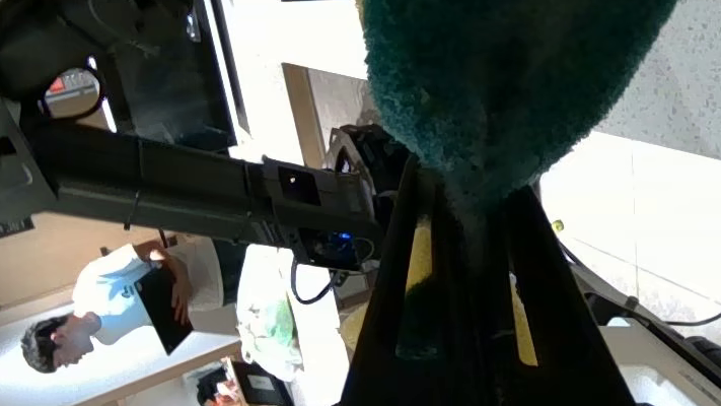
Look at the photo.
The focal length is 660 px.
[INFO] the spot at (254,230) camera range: 579 mm
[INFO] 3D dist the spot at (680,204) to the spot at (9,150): 1373 mm
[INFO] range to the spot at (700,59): 371 mm
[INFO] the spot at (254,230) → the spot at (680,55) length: 366 mm
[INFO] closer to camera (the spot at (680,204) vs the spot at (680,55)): The spot at (680,55)
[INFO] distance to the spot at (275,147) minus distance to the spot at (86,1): 1028 mm
